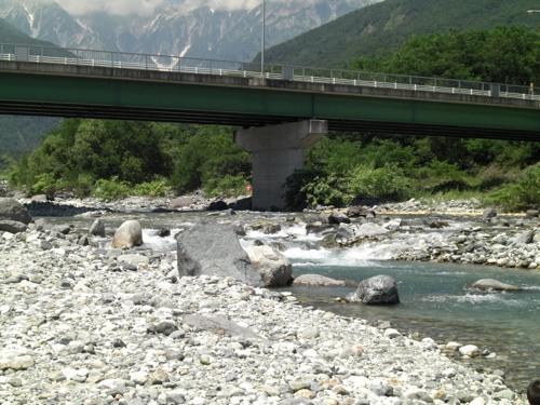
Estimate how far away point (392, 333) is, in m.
13.930
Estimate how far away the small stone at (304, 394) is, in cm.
951.6
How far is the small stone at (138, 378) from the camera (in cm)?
964.8
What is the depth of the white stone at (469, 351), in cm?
1286.7
